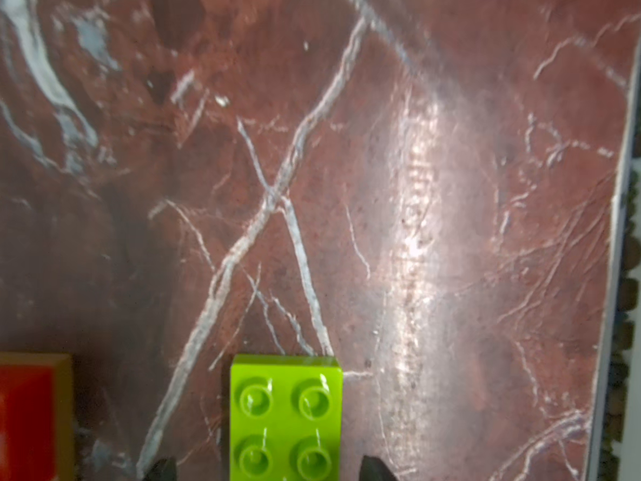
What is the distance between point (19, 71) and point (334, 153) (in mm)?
96

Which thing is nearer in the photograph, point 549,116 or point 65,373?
point 65,373

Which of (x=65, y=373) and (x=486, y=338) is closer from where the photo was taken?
(x=65, y=373)

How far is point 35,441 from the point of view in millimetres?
83

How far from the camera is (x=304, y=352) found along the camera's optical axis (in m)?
0.11

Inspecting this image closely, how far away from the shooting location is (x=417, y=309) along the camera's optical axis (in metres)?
0.12

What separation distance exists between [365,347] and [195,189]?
6.8cm

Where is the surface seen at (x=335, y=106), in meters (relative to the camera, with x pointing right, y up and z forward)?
(0.003, 0.036, 0.110)

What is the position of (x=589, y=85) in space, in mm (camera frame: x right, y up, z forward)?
(75, 40, 119)

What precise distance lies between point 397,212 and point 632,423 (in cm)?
10.0

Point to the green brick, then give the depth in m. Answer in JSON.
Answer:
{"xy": [284, 423], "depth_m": 0.100}

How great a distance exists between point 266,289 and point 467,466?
8.2cm

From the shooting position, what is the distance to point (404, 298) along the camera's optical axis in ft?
0.37

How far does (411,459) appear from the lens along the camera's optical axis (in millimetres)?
116

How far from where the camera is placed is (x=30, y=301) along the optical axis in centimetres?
9.9

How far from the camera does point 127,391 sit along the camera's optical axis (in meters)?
0.10

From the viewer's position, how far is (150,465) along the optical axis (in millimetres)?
105
